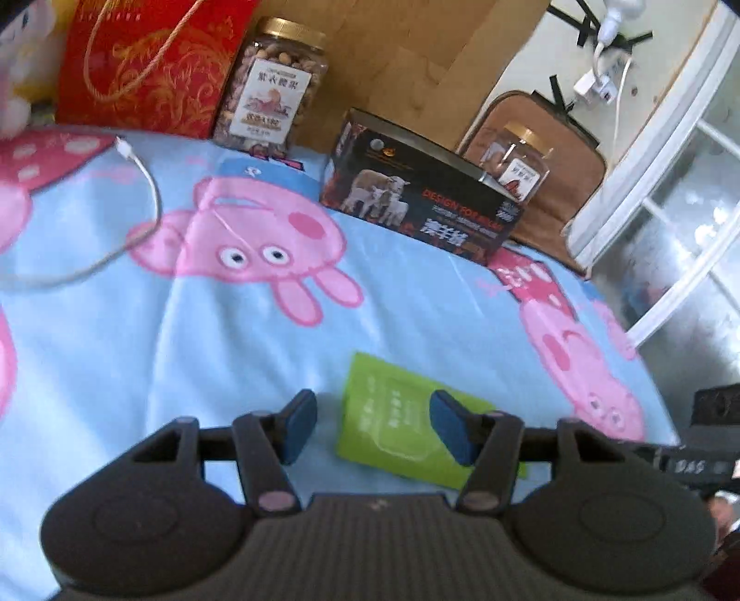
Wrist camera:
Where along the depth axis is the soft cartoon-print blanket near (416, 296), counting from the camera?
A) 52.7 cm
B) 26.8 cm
B) 26.8 cm
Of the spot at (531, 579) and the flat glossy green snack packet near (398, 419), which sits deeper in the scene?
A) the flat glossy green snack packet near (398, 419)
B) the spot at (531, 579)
A) the flat glossy green snack packet near (398, 419)
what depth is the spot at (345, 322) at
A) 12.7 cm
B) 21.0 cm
B) 21.0 cm
